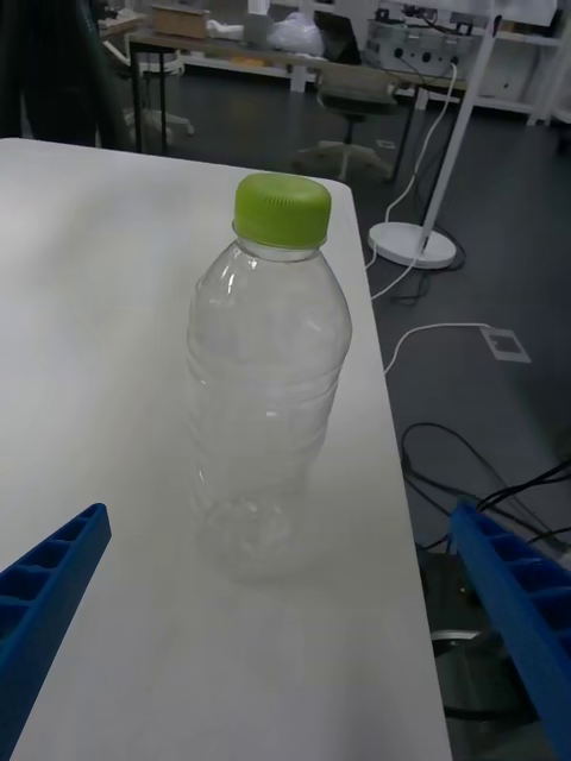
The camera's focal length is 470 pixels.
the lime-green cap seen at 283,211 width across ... 1.2 inches.
